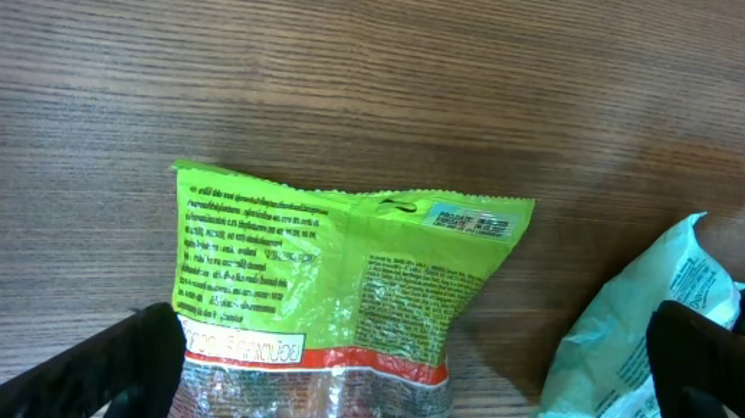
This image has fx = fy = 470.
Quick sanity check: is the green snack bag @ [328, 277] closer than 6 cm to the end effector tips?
Nope

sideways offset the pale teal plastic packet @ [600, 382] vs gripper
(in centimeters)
Right by 8.5 cm

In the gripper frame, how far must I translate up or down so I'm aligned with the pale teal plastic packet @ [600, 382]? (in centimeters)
Down by 11.3 cm

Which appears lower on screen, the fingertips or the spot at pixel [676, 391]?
The spot at pixel [676, 391]

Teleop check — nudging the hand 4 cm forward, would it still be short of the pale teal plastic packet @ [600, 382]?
Yep

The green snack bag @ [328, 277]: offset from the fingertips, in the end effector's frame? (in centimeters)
Left by 3.4 cm, down by 4.6 cm and forward by 7.1 cm

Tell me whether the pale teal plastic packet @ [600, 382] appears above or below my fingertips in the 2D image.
Below

